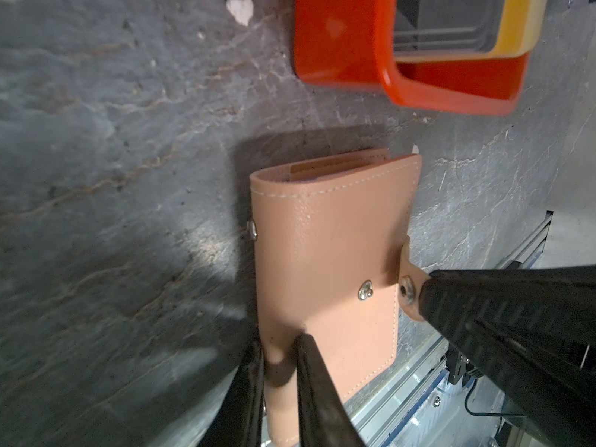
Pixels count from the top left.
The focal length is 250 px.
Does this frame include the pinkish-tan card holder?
yes
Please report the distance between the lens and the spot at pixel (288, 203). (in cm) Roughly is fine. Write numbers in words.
seven centimetres
